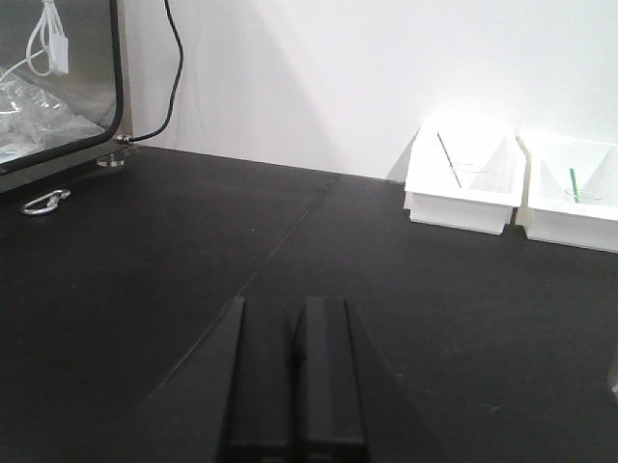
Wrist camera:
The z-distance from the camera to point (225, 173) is 89 cm.
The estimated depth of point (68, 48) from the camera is 75 cm.
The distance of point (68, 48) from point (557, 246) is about 78 cm.
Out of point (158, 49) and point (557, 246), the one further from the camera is point (158, 49).
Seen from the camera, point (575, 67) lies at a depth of 78 cm.
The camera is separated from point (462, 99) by 84 cm.
